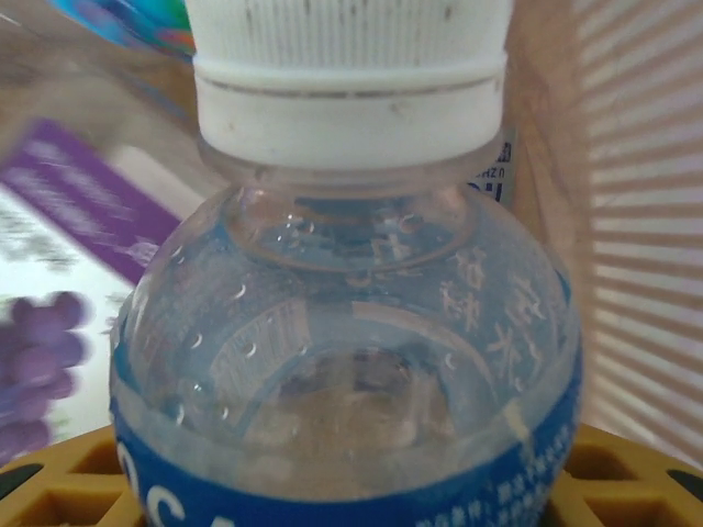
The spot at pixel (31, 281) from the spot at pixel (36, 429), distance?
[A] 0.045 m
[B] 0.068 m
[C] 0.160 m
[D] 0.105 m
B
How far is the spot at pixel (81, 448) from the spot at pixel (656, 473)?
[A] 0.041 m
[B] 0.086 m
B
Checking: how far is the spot at pixel (35, 363) from the spot at pixel (42, 410)?
0.021 m
Of the two, the spot at pixel (656, 473) and the spot at pixel (35, 363), which is closest to the camera?
[A] the spot at pixel (656, 473)
[B] the spot at pixel (35, 363)
A
